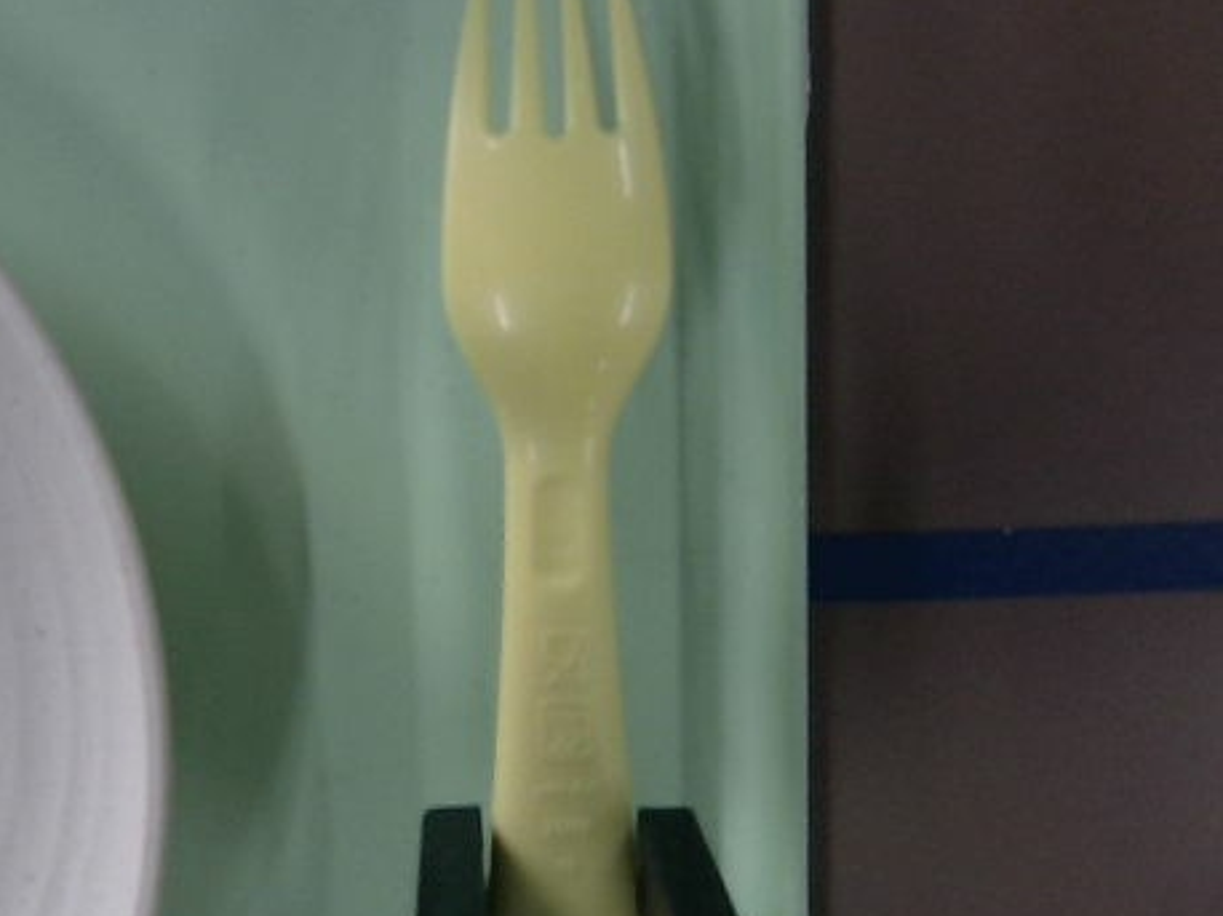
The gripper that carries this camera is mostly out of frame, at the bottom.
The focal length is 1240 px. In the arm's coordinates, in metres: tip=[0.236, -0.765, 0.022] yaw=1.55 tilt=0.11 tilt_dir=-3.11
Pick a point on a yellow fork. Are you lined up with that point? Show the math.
Yellow fork: at (554, 217)
Going straight down, the gripper lands at: (559, 888)
Offset right in the image ≈ 0.001 m
Offset up in the image ≈ 0.087 m
Image right, in the arm's axes = (cos(yaw), sin(yaw)) = (cos(1.55), sin(1.55)) = (0.021, 1.000)
Image up, in the arm's axes = (-sin(yaw), cos(yaw)) = (-1.000, 0.021)
Move = offset right * image right + offset up * image up = 0.001 * (0.021, 1.000) + 0.087 * (-1.000, 0.021) = (-0.087, 0.003) m
Goal = tip + move = (0.236, -0.765) + (-0.087, 0.003) = (0.149, -0.762) m
Length of the move = sqrt((-0.087)^2 + 0.003^2) = 0.087 m
Lined up (within 0.02 m)? 0.087 >= 0.02, so no
